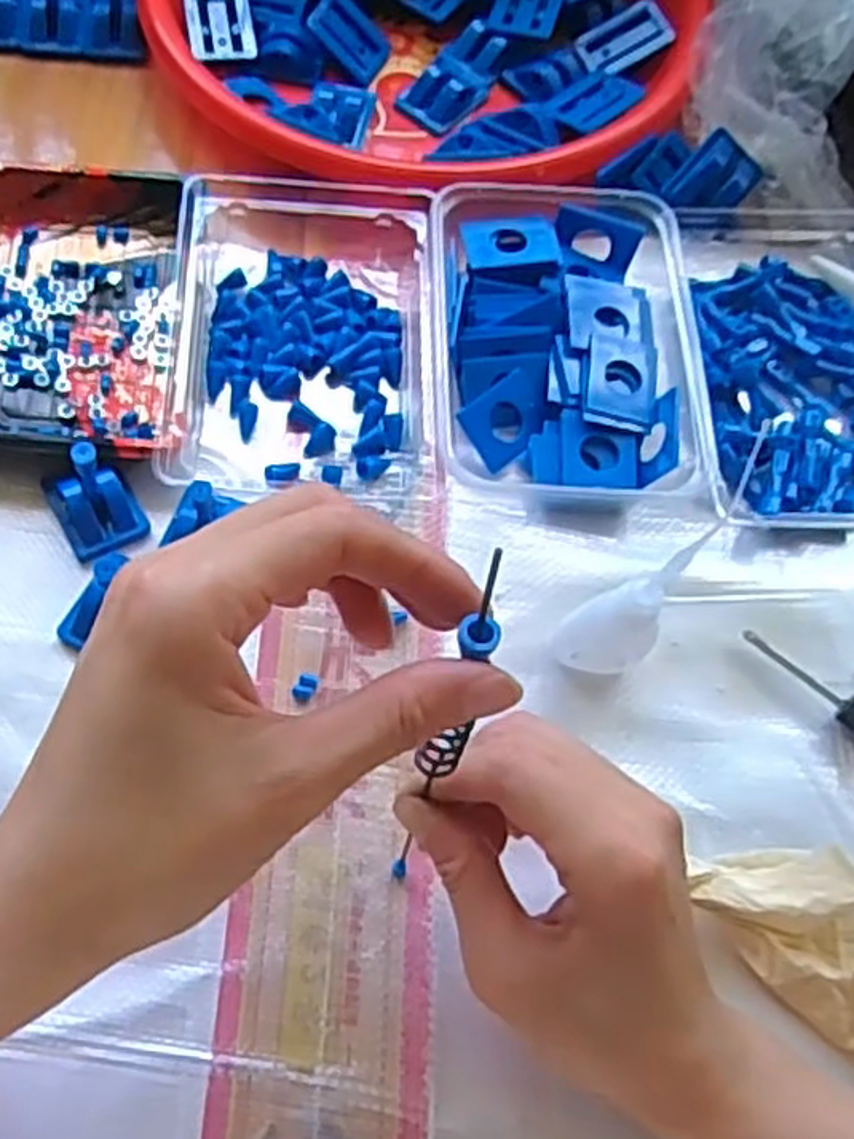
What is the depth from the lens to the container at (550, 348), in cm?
45.3
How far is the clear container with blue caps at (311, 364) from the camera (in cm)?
45.7
